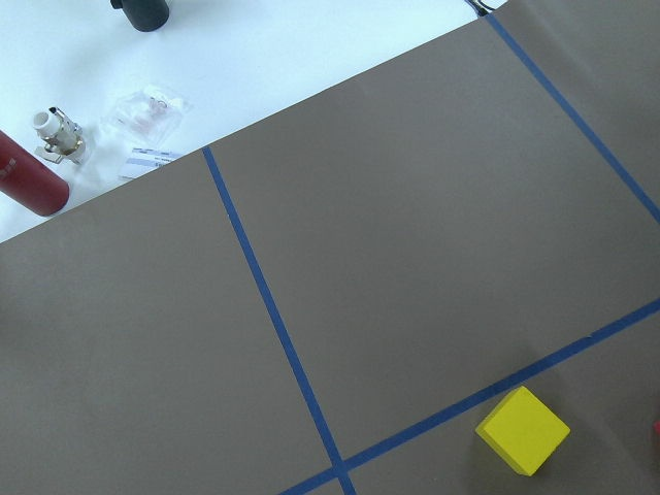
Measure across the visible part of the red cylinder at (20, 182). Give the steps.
True size ≈ 5.9 cm
Opposite edges: (10, 196), (37, 161)
Apparent size = √((37 - 10)² + (196 - 161)²) = 44 px
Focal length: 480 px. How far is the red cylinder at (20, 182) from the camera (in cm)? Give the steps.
Depth = focal length × true size / apparent size = 480 × 5.9 / 44 = 64.4 cm
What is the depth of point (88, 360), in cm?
51.6
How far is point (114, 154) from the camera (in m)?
0.729
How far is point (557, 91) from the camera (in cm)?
56.0
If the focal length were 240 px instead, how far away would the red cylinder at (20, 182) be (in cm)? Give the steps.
Depth = focal length × true size / apparent size = 240 × 5.9 / 44 = 32.2 cm
